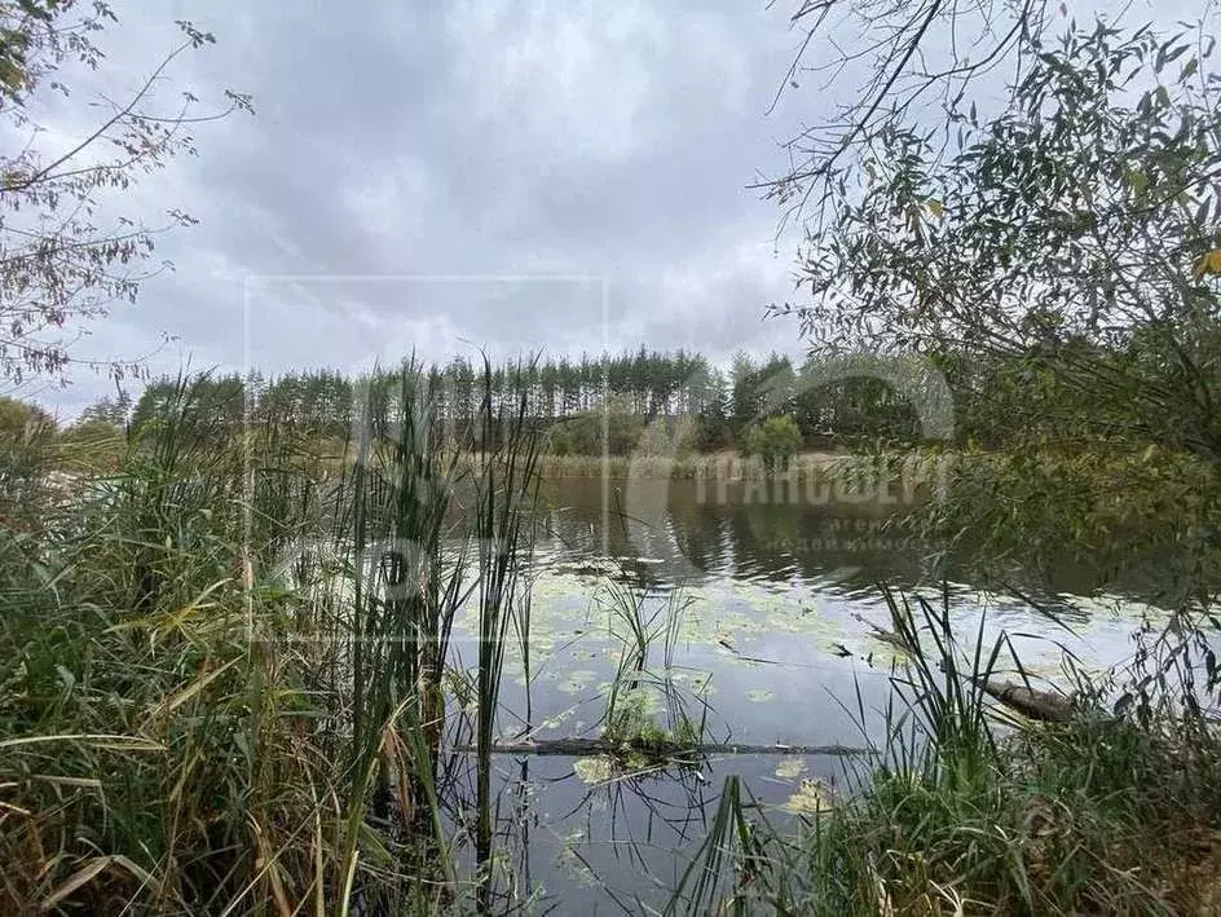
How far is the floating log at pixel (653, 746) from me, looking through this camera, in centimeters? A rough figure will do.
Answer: 458cm
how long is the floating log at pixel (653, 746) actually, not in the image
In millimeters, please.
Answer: 2400mm
